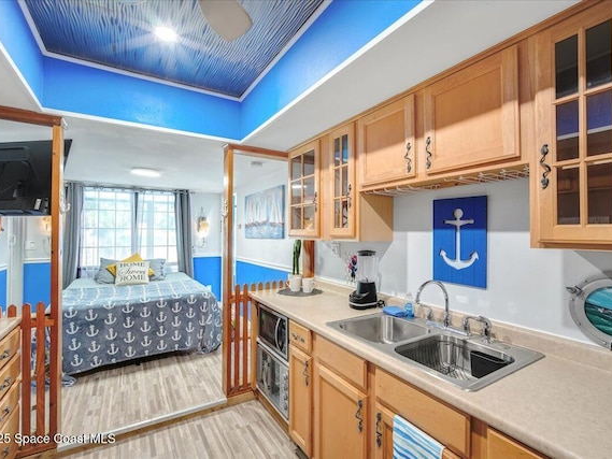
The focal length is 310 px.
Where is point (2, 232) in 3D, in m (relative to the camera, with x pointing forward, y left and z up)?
(3.74, 3.59, -0.04)

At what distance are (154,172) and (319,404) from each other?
11.7ft

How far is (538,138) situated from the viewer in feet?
3.60

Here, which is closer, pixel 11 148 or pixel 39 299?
pixel 11 148

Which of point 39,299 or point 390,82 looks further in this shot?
point 39,299

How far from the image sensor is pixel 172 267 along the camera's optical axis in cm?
562

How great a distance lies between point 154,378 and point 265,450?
1589 mm

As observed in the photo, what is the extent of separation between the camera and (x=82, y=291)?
3805 millimetres

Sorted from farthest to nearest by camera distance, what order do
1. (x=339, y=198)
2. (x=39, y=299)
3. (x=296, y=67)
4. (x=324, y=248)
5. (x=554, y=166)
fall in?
(x=39, y=299) → (x=324, y=248) → (x=339, y=198) → (x=296, y=67) → (x=554, y=166)

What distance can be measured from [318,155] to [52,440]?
2.64 m

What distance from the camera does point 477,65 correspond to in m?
1.30

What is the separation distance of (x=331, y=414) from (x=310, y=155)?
6.04 ft

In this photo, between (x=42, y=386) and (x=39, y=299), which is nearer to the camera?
(x=42, y=386)

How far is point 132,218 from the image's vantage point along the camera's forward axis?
213 inches

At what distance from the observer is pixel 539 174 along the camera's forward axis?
1.09 m

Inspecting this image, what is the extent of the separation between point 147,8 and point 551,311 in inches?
94.6

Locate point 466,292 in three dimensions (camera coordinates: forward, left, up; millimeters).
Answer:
(1644, -872, -344)

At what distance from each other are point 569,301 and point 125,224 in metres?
5.90

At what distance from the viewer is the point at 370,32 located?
128cm

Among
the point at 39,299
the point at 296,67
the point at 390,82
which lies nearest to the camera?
the point at 390,82

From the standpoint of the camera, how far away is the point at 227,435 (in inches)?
86.6

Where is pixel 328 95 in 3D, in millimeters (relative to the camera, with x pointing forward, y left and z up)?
(1703, -128, 747)

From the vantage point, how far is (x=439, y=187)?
1.77 m
